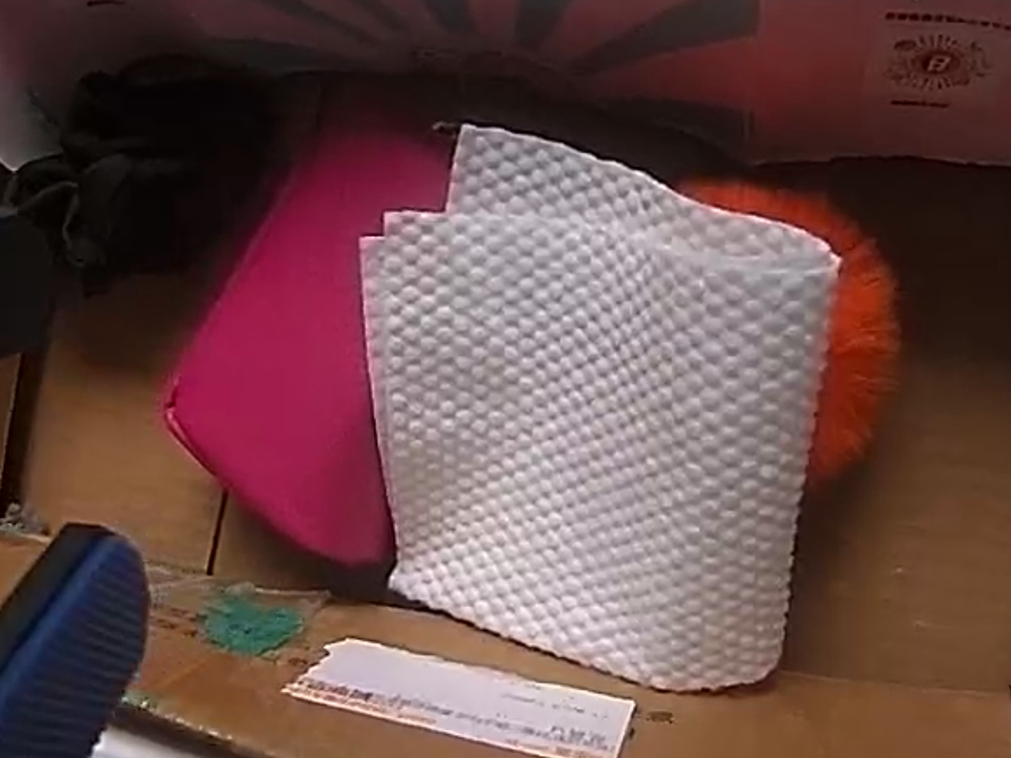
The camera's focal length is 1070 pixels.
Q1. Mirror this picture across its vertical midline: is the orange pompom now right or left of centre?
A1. Left.

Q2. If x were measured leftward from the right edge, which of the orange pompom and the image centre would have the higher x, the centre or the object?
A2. The centre.

